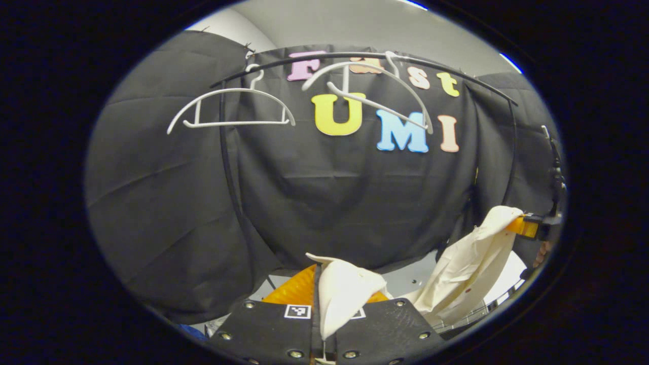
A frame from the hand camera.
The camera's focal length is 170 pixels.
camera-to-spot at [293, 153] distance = 877 millimeters
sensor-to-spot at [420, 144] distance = 794 millimeters
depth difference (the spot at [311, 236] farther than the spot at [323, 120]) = 182 millimeters
